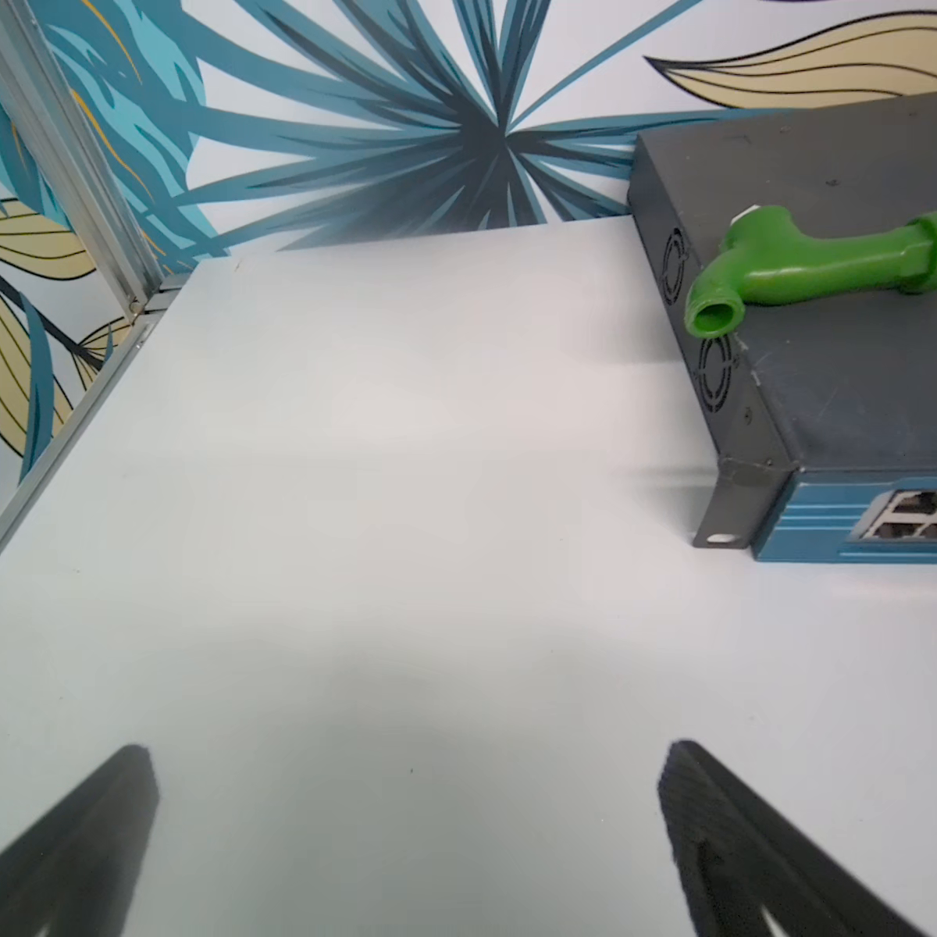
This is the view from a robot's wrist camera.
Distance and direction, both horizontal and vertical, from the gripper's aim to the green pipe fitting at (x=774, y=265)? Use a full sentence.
The in-plane displacement between the gripper axis and the green pipe fitting at (x=774, y=265) amounts to 14.5 cm to the right and 6.1 cm up.

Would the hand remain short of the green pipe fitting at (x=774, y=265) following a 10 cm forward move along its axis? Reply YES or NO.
YES

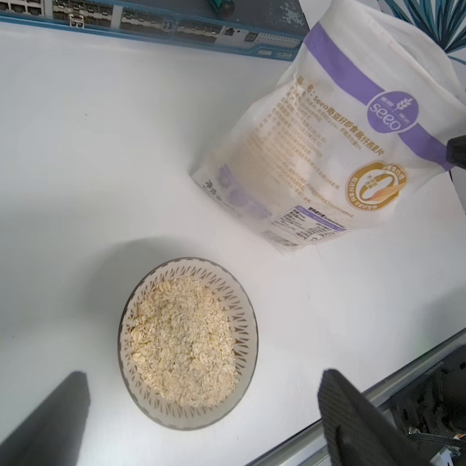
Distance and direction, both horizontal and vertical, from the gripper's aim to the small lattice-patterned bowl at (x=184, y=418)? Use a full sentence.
The in-plane displacement between the gripper axis and the small lattice-patterned bowl at (x=184, y=418) amounts to 1.3 cm to the left and 13.2 cm down.

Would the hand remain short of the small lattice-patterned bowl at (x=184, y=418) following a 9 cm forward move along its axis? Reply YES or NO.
NO

